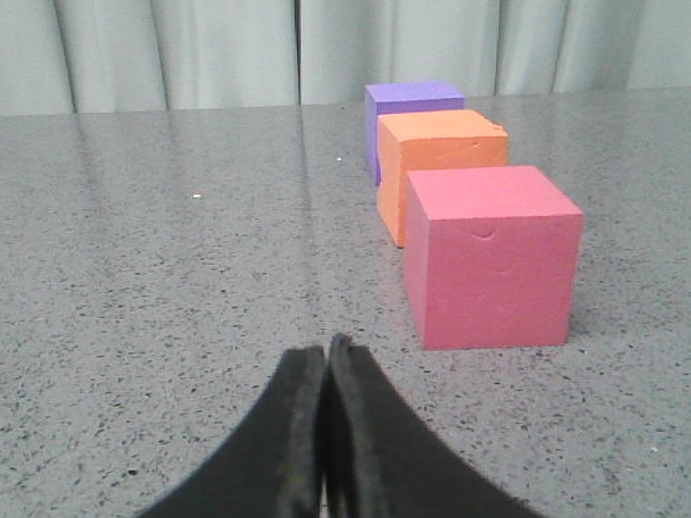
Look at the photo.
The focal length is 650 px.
distance camera to point <187, 334> (centimetres): 29.0
Euclidean point <19, 394>–point <187, 334> (centimetres): 7.0
est. distance point <354, 215> to point <125, 294> (centimetres): 15.3
point <1, 247> distance to camera (centimetres): 38.1
point <1, 247> to point <208, 319> straight line (centimetres): 16.5
point <354, 215> z-depth (centimetres): 41.4
camera-to-point <208, 319> distance (centimetres): 30.1
point <25, 115> camera range (centimetres): 68.8
